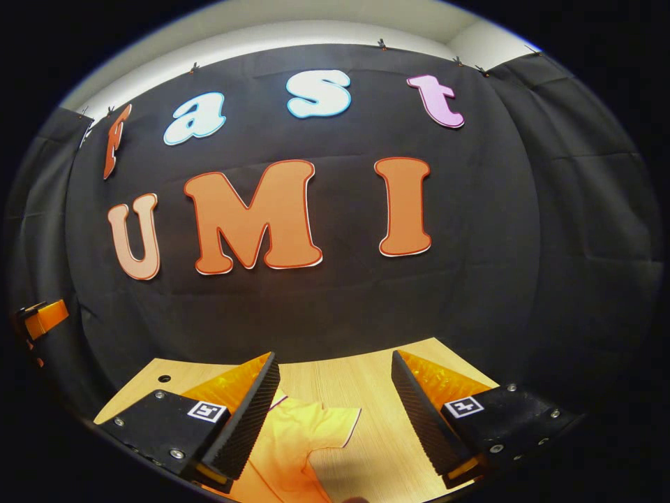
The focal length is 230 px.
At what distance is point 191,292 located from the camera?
0.557 meters

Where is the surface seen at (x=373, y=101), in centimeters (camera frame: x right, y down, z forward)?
(11.7, -49.9, 51.3)

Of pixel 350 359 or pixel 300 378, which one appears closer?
pixel 300 378

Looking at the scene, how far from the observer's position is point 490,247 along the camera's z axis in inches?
24.55

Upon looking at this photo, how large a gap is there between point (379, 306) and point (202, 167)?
2.198ft

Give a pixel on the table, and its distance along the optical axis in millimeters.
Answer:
(355, 381), 535 millimeters

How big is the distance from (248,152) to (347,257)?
0.409 meters

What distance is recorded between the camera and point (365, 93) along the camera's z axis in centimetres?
50.4

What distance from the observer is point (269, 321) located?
23.67 inches

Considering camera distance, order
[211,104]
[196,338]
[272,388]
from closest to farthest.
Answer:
[272,388] → [211,104] → [196,338]

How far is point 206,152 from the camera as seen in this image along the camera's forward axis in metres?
0.487

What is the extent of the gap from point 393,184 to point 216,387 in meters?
0.592

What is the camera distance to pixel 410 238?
0.590 metres

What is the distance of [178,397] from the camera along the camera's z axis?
0.057m

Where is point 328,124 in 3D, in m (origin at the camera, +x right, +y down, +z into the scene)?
(-0.015, -0.387, 0.511)

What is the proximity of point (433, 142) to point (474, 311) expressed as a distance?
25.80 inches

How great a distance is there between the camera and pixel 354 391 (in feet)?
1.595
